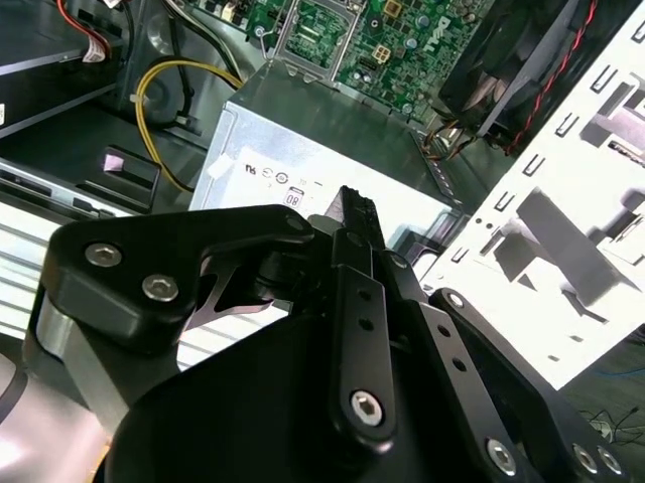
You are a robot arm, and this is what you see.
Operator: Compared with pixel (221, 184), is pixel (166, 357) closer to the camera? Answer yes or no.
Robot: yes
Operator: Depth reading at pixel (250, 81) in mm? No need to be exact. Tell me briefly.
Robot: Estimated at 241mm.
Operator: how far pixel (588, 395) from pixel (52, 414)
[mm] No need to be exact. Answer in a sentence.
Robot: The distance is about 2128mm.
